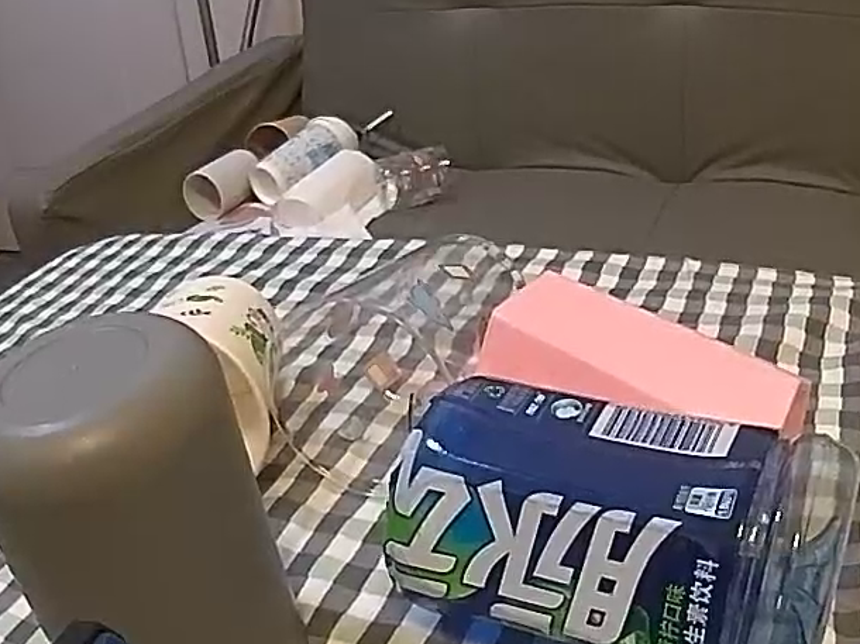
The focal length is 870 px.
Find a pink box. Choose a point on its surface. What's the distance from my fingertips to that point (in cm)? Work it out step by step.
Where the fingertips would meet: pixel (507, 622), depth ≈ 12.9 cm
Pink box: pixel (642, 360), depth ≈ 25.8 cm
Ahead = object depth - fingertip depth = 25.8 - 12.9 = 12.9 cm
Right of the fingertips ≈ 4.1 cm
Down from the fingertips ≈ -4.3 cm
Straight-line distance = √(ahead² + right² + down²) = √(12.9² + 4.1² + (-4.3)²) = 14.2 cm
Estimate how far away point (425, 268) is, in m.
0.44
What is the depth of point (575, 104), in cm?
111.9
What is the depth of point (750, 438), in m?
0.20
